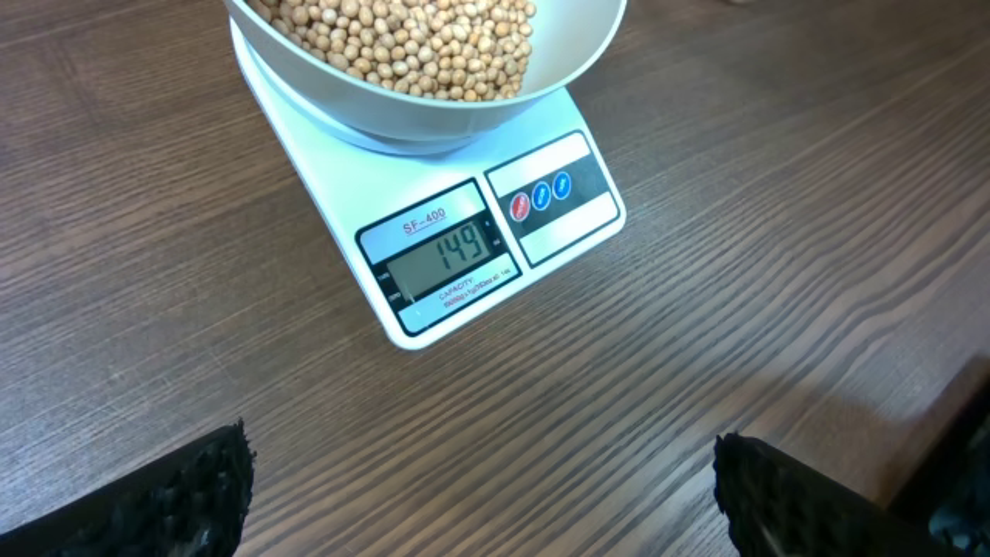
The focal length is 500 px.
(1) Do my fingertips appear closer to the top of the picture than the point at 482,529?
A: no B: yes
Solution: B
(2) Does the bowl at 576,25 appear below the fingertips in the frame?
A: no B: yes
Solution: A
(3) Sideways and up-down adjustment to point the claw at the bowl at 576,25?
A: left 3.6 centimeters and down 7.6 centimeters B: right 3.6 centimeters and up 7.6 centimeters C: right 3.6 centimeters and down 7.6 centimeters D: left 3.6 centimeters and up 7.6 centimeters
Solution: B
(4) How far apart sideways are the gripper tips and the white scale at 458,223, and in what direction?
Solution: left 1.8 centimeters
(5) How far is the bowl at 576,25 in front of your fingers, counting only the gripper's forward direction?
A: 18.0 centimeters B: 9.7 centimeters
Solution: A
